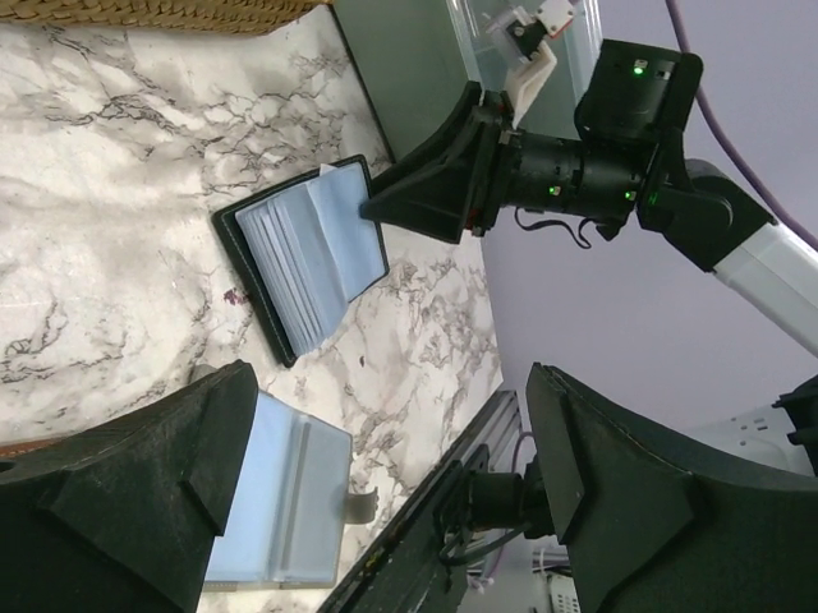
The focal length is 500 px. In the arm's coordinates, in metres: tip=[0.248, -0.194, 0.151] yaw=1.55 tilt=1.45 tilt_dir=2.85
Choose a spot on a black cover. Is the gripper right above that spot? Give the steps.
Black cover: pixel (228, 230)
Going straight down, the gripper lands at: (88, 415)
Gap right in the picture ≈ 0.047 m
Gap up in the picture ≈ 0.112 m
Picture right, in the arm's axes = (cos(yaw), sin(yaw)) = (cos(1.55), sin(1.55)) = (0.021, 1.000)
Picture up, in the arm's axes = (-sin(yaw), cos(yaw)) = (-1.000, 0.021)
Move = gap right · picture right + gap up · picture up = 0.047 · (0.021, 1.000) + 0.112 · (-1.000, 0.021) = (-0.111, 0.049) m
Goal = tip + move = (0.248, -0.194) + (-0.111, 0.049) = (0.137, -0.145) m
Length of the move = √((-0.111)² + 0.049²) = 0.121 m
Lined up (within 0.02 m)? 0.121 ≥ 0.02, so no
